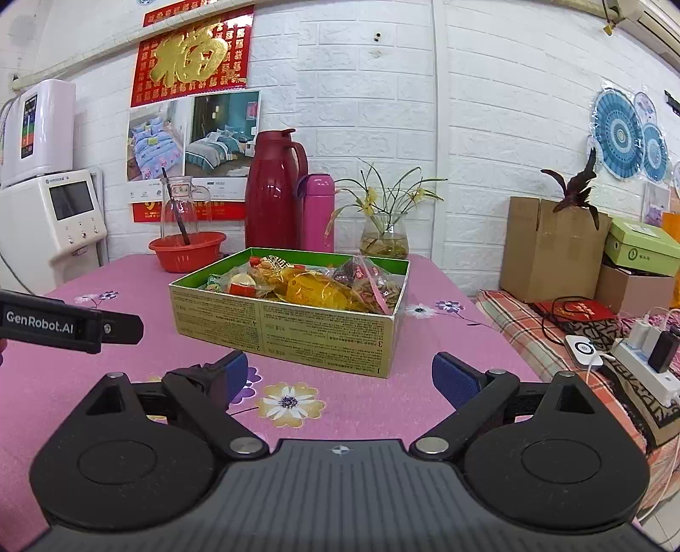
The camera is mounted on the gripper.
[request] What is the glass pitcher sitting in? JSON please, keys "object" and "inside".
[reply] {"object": "glass pitcher", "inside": "red plastic basin"}
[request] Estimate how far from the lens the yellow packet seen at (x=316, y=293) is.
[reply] 33 cm, roughly.
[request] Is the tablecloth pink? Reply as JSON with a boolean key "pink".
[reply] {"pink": true}
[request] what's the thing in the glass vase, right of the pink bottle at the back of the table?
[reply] a plant with long thin leaves
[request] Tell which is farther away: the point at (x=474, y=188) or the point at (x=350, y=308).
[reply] Looks like the point at (x=474, y=188).
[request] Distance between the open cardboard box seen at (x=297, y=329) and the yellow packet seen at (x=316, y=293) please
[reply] About 4 cm apart.
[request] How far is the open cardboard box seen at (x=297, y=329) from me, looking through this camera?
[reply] About 31 cm from the camera.
